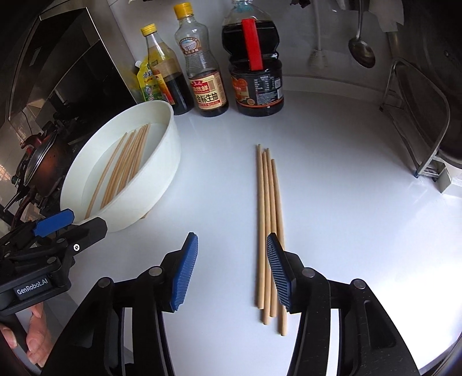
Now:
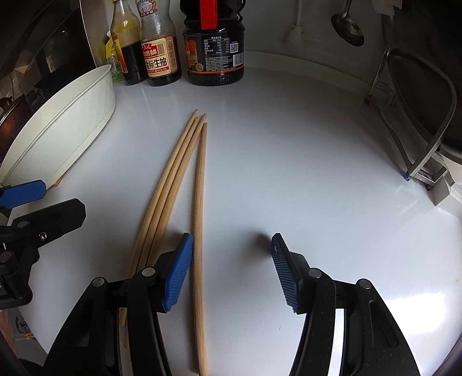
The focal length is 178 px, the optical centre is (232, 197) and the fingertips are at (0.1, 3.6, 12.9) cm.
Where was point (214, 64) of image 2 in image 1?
[264, 99]
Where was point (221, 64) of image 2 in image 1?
[269, 98]
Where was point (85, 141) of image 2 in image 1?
[169, 177]
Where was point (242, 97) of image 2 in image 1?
[284, 123]
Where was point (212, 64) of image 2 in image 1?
[262, 99]
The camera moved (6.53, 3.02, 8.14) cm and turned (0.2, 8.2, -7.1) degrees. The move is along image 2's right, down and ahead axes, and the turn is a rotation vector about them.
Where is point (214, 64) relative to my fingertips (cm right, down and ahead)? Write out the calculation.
Same point in image 1: (264, 99)
Lens distortion: too large to triangulate
Estimated depth ≈ 21.7 cm
Right of the camera ≈ -2.6 cm
Down from the camera ≈ -20.4 cm
From the fingertips = (right, down, depth) − fingertips = (-2.6, -20.4, 21.7) − (0.1, 3.6, 12.9) = (-2.7, -24.0, 8.8) cm
Would closing now pinch that exact spot? no
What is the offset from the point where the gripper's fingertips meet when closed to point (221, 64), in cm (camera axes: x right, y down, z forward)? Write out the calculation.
Same point in image 1: (269, 98)
Lens distortion: too large to triangulate
Estimated depth ≈ 21.7 cm
Right of the camera ≈ -1.6 cm
Down from the camera ≈ -20.4 cm
From the fingertips = (right, down, depth) − fingertips = (-1.6, -20.4, 21.7) − (0.1, 3.6, 12.9) = (-1.7, -24.0, 8.8) cm
Would closing now pinch that exact spot? no
